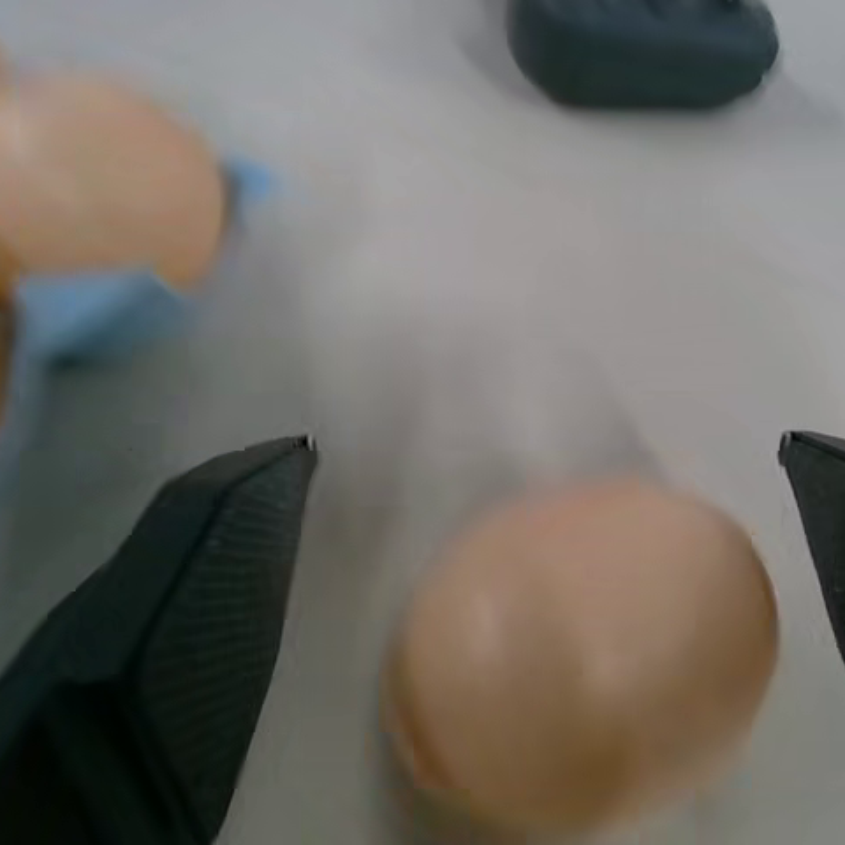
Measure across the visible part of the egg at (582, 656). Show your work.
True size ~ 5.6 cm
Edge pixels: (384, 713), (774, 602)
Apparent size = sqrt((774 - 384)**2 + (713 - 602)**2) = 405 px
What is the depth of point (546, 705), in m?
0.080
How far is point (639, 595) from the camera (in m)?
0.088
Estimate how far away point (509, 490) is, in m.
0.136
